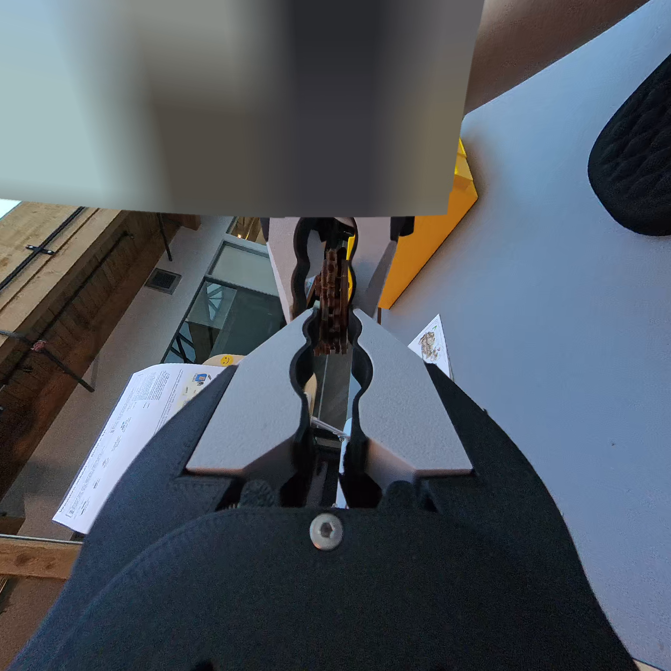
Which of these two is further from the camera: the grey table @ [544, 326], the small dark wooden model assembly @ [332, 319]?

the grey table

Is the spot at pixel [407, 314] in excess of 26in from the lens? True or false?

false

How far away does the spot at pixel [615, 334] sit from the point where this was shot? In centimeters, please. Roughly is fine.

~19cm

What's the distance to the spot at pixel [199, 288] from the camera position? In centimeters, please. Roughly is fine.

~477cm

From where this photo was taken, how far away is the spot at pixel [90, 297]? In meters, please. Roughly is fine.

~3.72m

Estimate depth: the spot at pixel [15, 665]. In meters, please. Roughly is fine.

~0.04m

